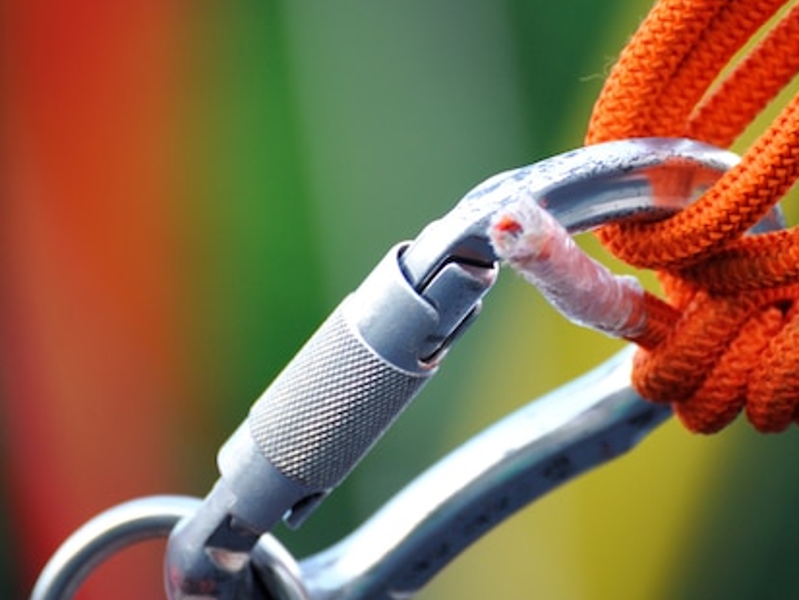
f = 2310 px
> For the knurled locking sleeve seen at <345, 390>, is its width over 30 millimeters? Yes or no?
No.
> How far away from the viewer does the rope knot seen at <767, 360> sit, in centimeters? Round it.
Estimated at 33 centimeters.
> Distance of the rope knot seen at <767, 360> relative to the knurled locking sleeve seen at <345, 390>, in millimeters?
Approximately 62 millimeters.
